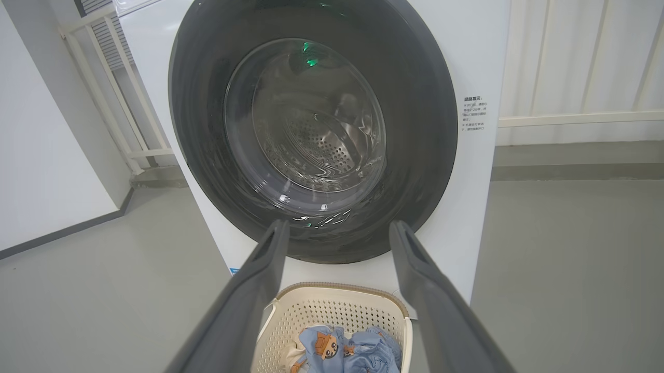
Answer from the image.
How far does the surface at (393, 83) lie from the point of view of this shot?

32.9 centimeters

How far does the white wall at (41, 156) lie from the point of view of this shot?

126.6 centimeters

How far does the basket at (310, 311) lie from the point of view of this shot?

62.3 centimeters

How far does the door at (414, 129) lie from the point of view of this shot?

34.5 centimeters

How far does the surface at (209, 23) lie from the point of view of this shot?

35.5 centimeters

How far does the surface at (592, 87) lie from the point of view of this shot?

99.1 centimeters

